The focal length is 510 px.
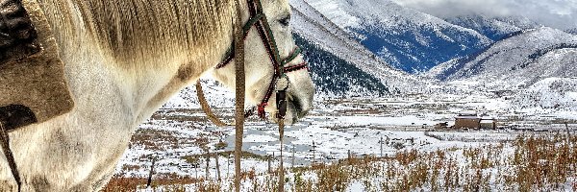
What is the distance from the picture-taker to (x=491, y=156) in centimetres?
1165

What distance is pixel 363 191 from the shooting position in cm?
854

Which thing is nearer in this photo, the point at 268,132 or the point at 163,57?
the point at 163,57

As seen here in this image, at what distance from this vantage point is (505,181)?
291 inches

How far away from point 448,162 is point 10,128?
9102mm

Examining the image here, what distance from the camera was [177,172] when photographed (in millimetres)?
23578

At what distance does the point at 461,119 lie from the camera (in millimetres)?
44938

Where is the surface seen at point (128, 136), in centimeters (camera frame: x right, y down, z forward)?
(-66, 17, 211)

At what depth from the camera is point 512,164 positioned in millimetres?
9016

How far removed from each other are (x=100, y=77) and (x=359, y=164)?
1076cm

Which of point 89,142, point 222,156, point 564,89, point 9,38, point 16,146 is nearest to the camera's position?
point 9,38

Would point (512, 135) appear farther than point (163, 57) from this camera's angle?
Yes

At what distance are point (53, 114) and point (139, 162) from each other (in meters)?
26.2

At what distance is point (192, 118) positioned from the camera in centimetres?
6378

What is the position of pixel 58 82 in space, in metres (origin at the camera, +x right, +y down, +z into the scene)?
(-0.62, -0.04, 1.37)

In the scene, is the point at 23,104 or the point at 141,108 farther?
the point at 141,108

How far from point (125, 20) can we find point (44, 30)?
2.24 ft

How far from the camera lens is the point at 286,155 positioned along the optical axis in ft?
100

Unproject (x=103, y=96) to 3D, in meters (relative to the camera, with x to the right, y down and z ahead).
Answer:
(-0.64, 0.00, 1.78)

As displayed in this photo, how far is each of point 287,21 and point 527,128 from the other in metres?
46.8

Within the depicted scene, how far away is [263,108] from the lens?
10.6 ft

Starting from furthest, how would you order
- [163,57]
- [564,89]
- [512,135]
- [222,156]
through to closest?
[564,89], [512,135], [222,156], [163,57]

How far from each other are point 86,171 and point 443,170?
7.97 metres
